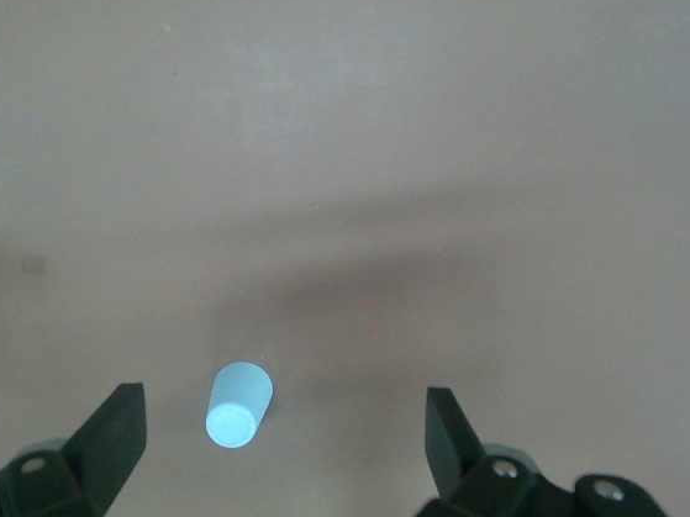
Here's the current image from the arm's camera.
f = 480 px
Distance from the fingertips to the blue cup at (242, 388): 17.0 in.
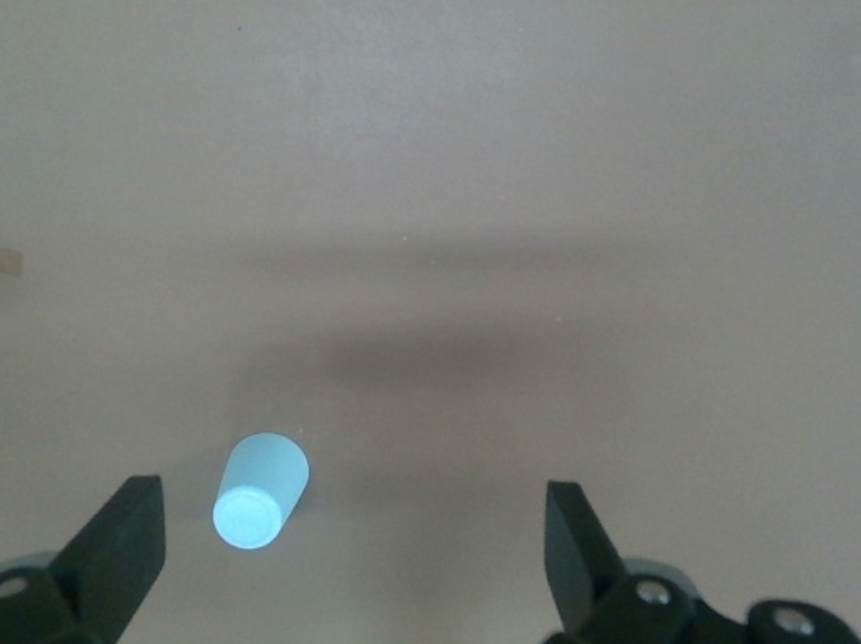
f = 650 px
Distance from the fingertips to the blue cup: 16.5 in.
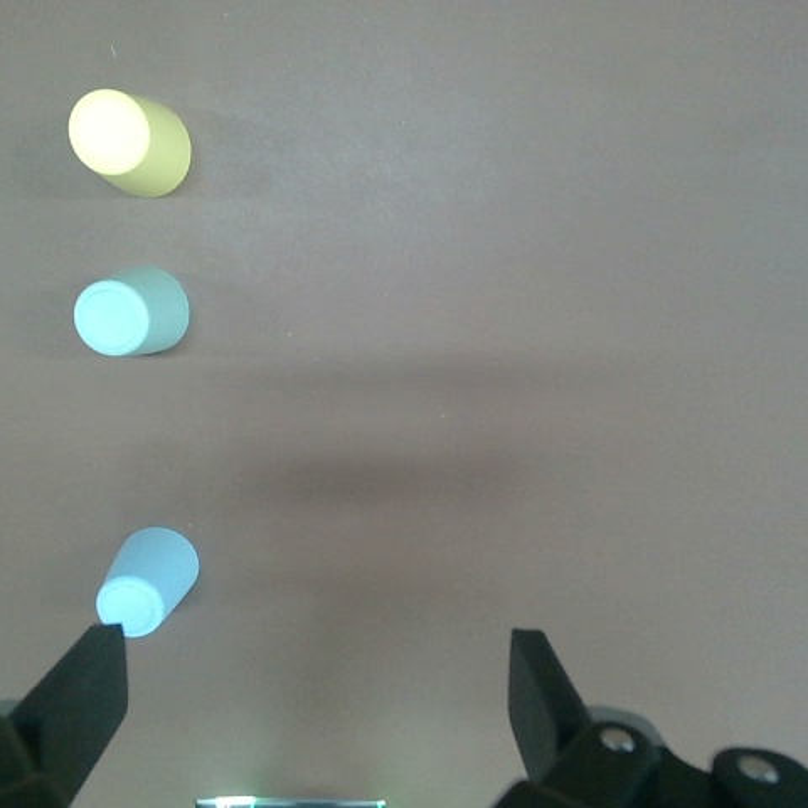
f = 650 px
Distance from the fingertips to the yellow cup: 16.3 in.
